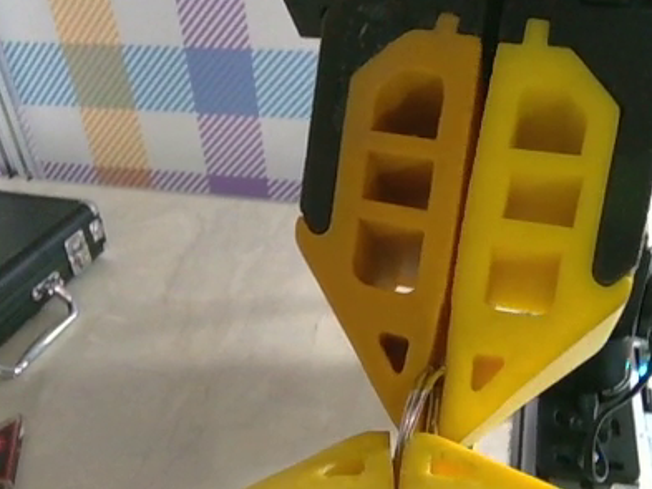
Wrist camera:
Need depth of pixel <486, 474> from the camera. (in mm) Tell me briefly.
The range from the camera to pixel <486, 474> is 76 mm.

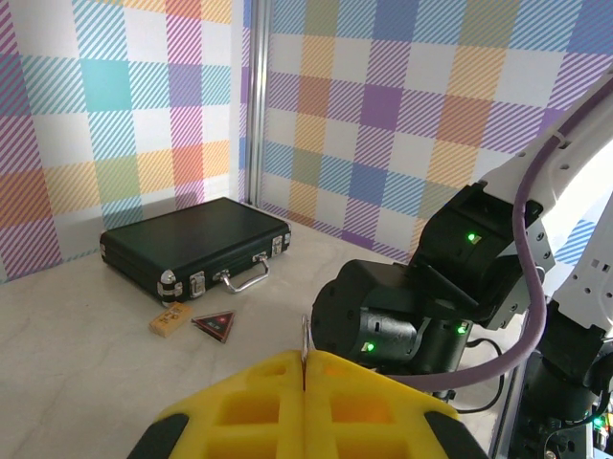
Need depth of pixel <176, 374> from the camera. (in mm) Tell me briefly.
The range from the camera to pixel <176, 374> is 468 mm.

